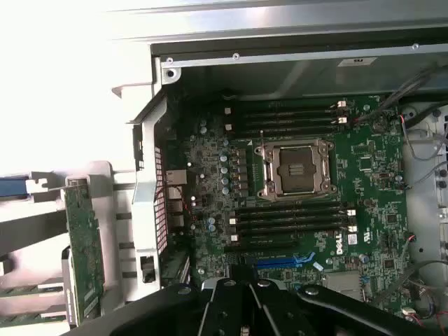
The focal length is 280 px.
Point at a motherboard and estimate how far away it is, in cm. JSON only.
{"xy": [288, 189], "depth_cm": 35.2}
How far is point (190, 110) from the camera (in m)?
0.355
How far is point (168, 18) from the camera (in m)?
0.199
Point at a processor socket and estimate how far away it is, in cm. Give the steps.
Position in the image: (296, 167)
Opposite edges: (263, 172), (329, 168)
Size in pixels = sqrt((329 - 263)^2 + (172 - 168)^2) = 66 px
Actual size ≈ 8.5 cm
Depth = focal length * actual size / size in pixels = 280 * 8.5 / 66 = 36.1 cm
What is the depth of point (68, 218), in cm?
28.5
